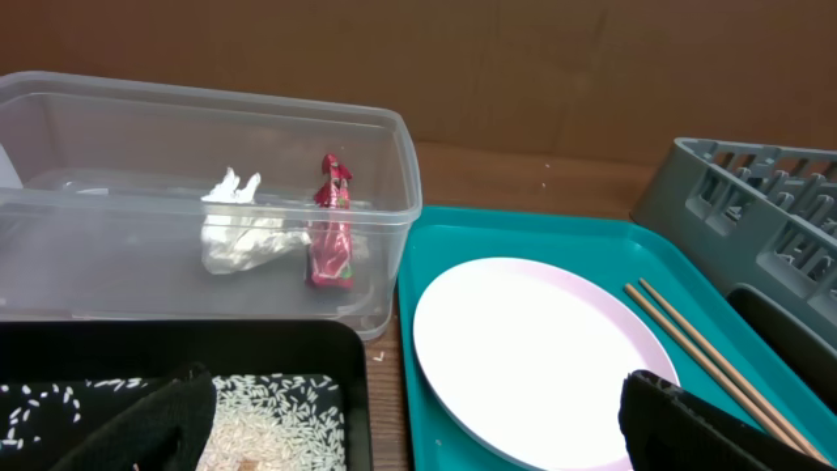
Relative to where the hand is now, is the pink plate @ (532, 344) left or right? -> Right
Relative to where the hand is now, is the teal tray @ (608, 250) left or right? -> Right
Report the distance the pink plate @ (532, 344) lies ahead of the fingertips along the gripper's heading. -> Roughly 0.178 meters
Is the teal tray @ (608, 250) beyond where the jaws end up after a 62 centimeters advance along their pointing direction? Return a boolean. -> False
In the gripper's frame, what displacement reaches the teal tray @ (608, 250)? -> Right 0.199 meters, down 0.138 meters, forward 0.326 meters
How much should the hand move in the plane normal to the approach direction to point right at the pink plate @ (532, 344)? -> Right 0.085 meters, down 0.139 meters
